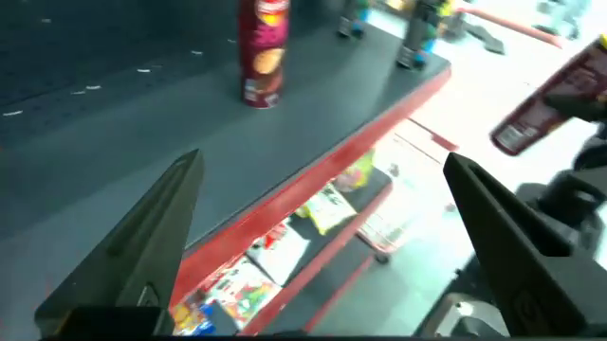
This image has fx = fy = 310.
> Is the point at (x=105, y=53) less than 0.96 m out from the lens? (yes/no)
Yes.
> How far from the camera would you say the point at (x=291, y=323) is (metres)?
1.062 m.
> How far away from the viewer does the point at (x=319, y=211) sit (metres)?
0.867 m.
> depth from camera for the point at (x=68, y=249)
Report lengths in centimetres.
32.3 cm.
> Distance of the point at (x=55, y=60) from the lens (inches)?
15.7 in.
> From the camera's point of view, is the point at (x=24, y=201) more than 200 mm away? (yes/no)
Yes.
